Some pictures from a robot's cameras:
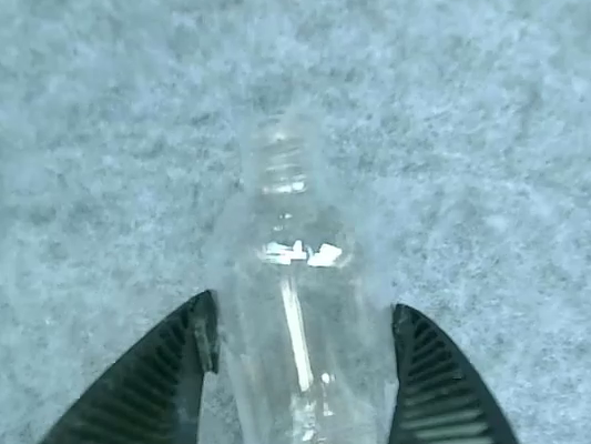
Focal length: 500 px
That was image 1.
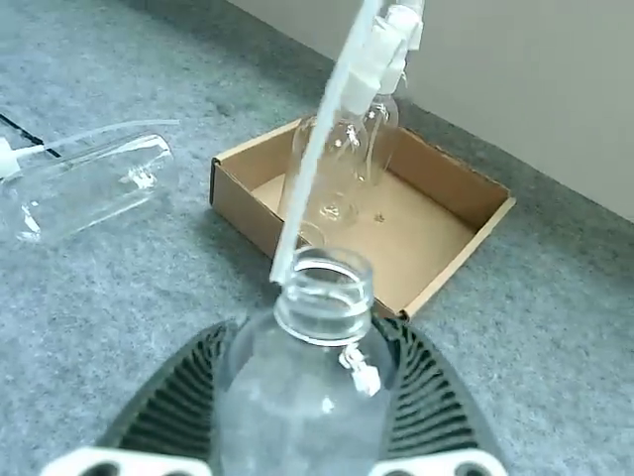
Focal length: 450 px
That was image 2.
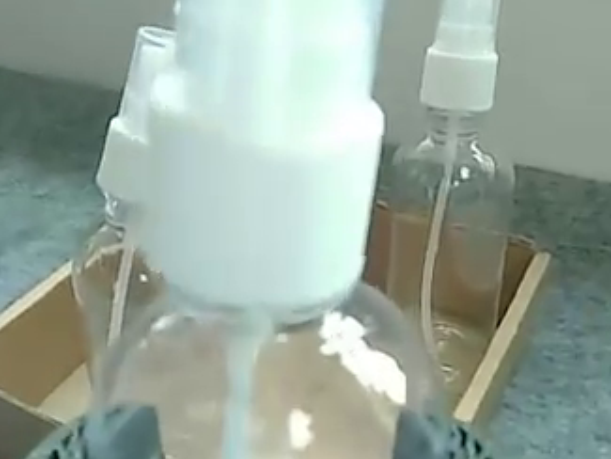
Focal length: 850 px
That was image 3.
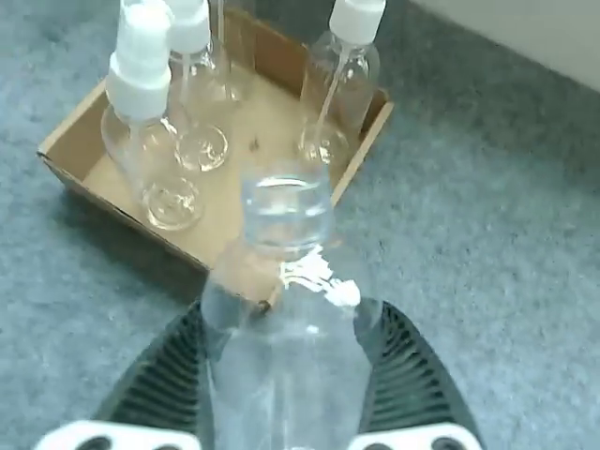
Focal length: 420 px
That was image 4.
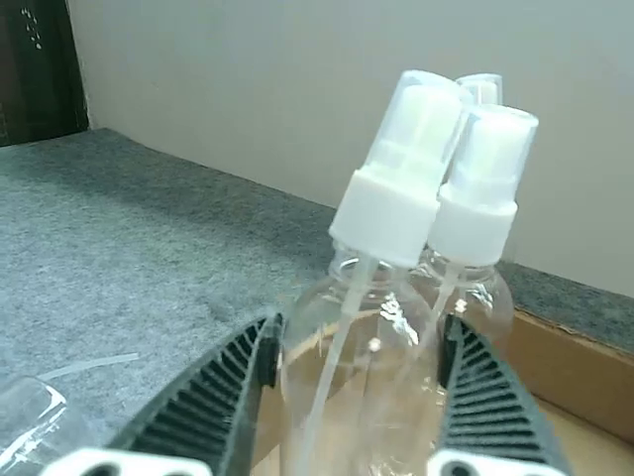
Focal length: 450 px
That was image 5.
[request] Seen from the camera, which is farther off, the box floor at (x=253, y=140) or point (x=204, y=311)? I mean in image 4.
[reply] The box floor at (x=253, y=140).
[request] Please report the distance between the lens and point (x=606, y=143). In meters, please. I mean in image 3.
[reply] 0.432 meters.
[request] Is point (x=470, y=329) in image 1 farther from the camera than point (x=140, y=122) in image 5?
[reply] No.
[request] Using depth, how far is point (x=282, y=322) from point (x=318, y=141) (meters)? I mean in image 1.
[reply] 0.050 meters.
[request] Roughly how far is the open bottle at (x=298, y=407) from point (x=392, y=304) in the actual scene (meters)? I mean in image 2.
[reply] 0.192 meters.
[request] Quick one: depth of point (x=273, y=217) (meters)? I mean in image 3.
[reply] 0.088 meters.
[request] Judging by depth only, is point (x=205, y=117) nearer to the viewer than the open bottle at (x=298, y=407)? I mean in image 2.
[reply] No.
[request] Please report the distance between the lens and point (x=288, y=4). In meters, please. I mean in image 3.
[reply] 0.080 meters.
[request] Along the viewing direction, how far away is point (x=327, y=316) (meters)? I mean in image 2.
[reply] 0.100 meters.
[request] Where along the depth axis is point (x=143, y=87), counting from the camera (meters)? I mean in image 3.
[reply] 0.202 meters.
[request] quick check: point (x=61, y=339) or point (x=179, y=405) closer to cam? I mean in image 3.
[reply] Point (x=179, y=405).
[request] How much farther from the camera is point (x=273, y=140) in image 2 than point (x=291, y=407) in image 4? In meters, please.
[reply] 0.203 meters.
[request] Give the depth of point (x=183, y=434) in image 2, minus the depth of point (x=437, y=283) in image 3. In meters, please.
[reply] -0.208 meters.
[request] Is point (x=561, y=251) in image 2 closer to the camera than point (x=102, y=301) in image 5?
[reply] No.
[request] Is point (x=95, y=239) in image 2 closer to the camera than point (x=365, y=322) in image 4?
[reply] No.
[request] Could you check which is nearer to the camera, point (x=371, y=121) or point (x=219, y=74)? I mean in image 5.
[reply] Point (x=371, y=121).
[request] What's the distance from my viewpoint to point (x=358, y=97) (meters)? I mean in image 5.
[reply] 0.367 meters.
